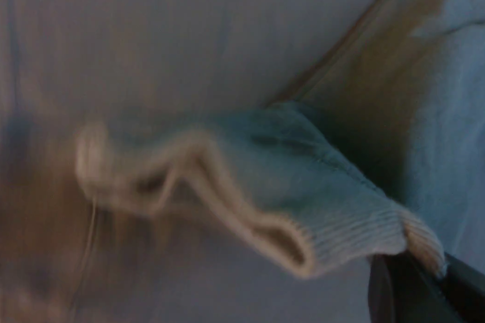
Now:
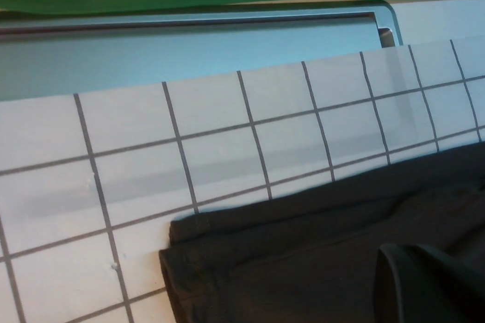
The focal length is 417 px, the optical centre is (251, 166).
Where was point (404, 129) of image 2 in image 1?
out of view
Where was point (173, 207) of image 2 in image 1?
out of view
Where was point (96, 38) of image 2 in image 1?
out of view
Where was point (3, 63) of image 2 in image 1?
out of view
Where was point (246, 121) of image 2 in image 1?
out of view
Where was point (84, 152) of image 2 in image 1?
out of view
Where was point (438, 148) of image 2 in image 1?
out of view
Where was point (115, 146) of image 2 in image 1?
out of view
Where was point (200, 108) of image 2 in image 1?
out of view
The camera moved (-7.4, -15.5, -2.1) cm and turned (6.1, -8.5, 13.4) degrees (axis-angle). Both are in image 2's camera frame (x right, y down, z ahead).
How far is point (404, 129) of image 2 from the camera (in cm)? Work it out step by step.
In image 1: out of view, so can't triangulate
Depth ≈ 29.4 cm
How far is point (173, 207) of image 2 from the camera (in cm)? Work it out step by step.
In image 1: out of view, so can't triangulate
Depth ≈ 22.5 cm
